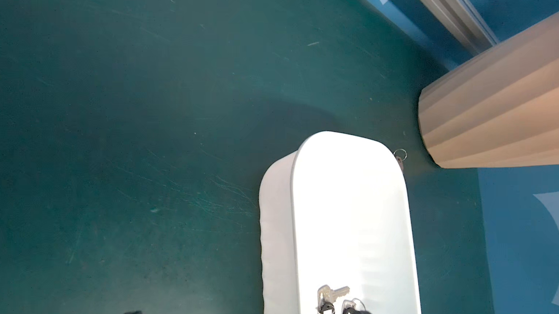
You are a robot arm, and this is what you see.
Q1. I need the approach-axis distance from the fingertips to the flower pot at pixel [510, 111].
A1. Around 25.0 centimeters

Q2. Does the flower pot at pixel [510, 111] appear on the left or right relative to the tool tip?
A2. Right

